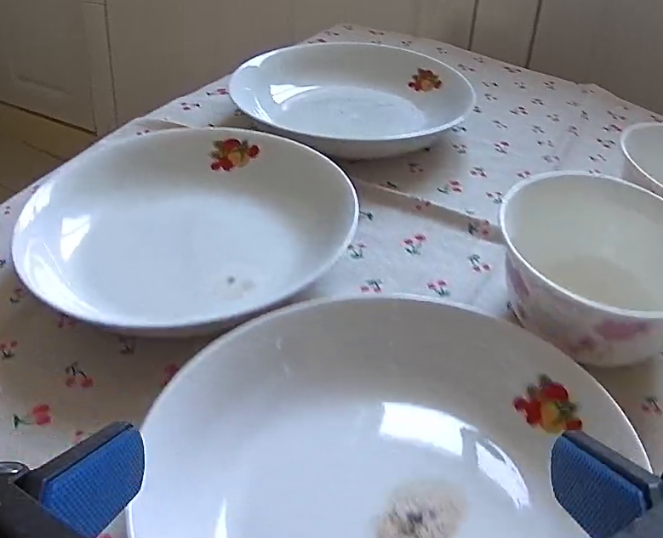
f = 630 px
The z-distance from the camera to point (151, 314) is 29.2 cm.
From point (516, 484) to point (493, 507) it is 1.5 cm.
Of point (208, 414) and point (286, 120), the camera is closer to point (208, 414).
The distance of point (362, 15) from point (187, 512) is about 83.1 cm.
